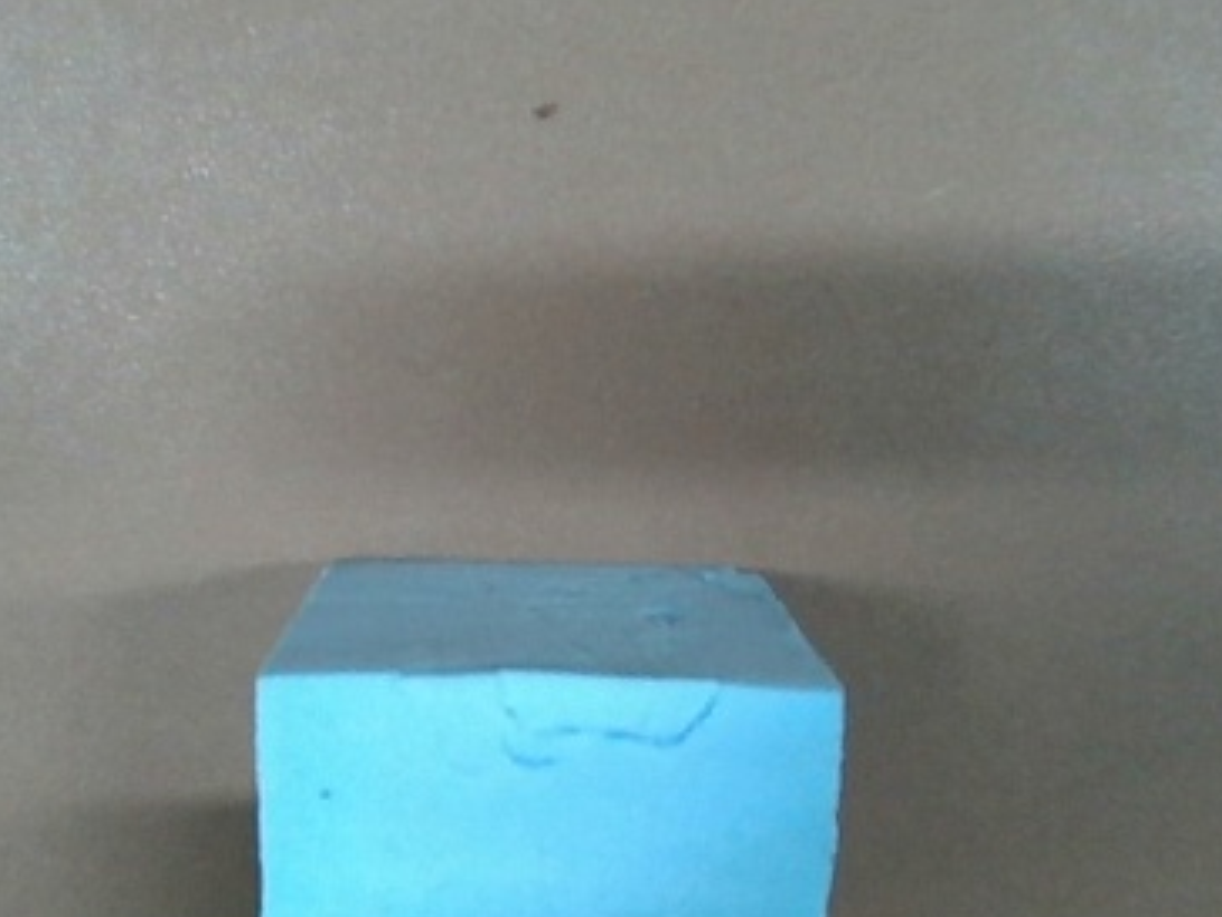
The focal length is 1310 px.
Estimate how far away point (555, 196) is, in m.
0.179
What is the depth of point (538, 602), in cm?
16.2
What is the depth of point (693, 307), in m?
0.182
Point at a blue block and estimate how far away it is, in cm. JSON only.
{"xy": [552, 780], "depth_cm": 12.8}
